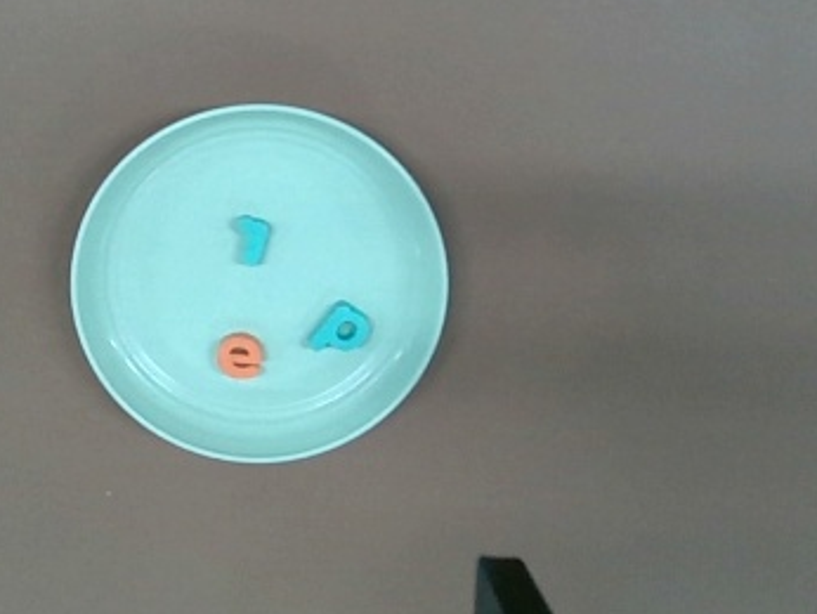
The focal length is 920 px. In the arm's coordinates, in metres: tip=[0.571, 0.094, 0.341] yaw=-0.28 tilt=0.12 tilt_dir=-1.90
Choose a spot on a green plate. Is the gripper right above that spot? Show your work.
Green plate: at (258, 284)
Spot straight below the gripper: (251, 209)
Offset right in the picture ≈ 0.003 m
Offset up in the picture ≈ -0.042 m
Picture right, in the arm's axes = (cos(yaw), sin(yaw)) = (cos(-0.28), sin(-0.28)) = (0.961, -0.276)
Picture up, in the arm's axes = (-sin(yaw), cos(yaw)) = (0.276, 0.961)
Move = offset right * picture right + offset up * picture up = 0.003 * (0.961, -0.276) + (-0.042) * (0.276, 0.961) = (-0.009, -0.041) m
Goal = tip + move = (0.571, 0.094) + (-0.009, -0.041) = (0.562, 0.053) m
Length of the move = sqrt((-0.009)^2 + (-0.041)^2) = 0.042 m
Lined up (within 0.02 m)? 0.042 >= 0.02, so no
